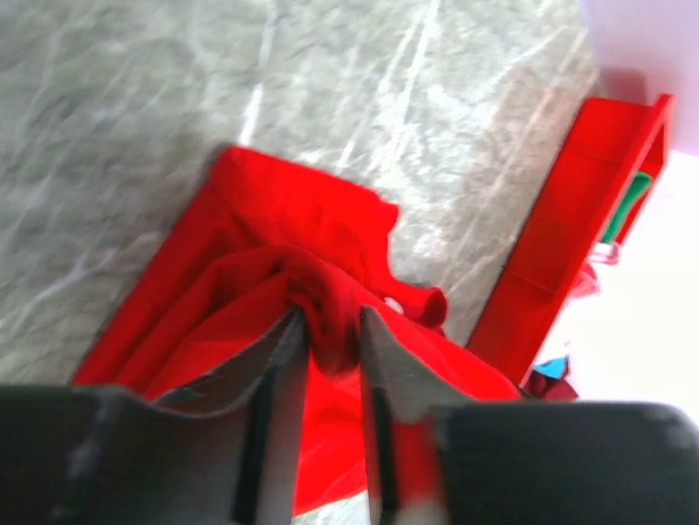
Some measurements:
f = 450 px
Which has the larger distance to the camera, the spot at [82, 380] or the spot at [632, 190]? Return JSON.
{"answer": "spot at [632, 190]"}
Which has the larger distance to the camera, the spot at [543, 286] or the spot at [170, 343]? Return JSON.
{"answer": "spot at [543, 286]"}
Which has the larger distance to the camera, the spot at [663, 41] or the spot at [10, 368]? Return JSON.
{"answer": "spot at [663, 41]"}
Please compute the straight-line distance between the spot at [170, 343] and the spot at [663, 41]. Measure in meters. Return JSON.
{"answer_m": 0.438}
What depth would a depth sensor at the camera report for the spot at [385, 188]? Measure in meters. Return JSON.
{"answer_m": 0.256}
